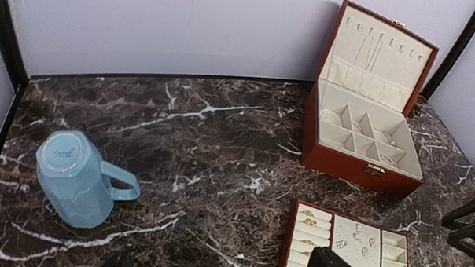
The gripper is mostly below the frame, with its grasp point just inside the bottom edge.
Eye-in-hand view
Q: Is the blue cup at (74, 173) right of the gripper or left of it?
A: left
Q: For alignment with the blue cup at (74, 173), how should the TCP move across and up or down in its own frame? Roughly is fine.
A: left 14 cm, down 5 cm
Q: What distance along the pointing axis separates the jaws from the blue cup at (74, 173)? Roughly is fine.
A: 13 cm
